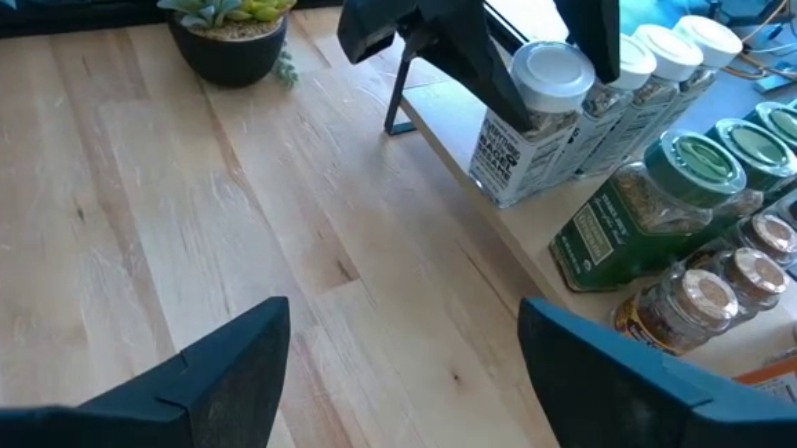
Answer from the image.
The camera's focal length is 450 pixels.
**A gripper starting at the camera moves straight at a fixed speed. Which of the white-lidded spice jar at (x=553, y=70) or the potted plant takes more time to reach?
A) the potted plant B) the white-lidded spice jar**
A

**Were this image turned on its side clockwise, would the white-lidded spice jar be shown above or below the green lid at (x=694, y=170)?
A) above B) below**
A

**Would the claim 'the green lid sits to the left of the white-lidded spice jar from the camera's view' be accurate?
A) yes B) no**
B

**With col = int(2 * x / width), which index would the potted plant get, column 1 or column 0?
A) column 0 B) column 1**
A

**Switching sharp focus from the green lid to the potted plant, should the focus distance move nearer or farther?
A) farther B) nearer**
A

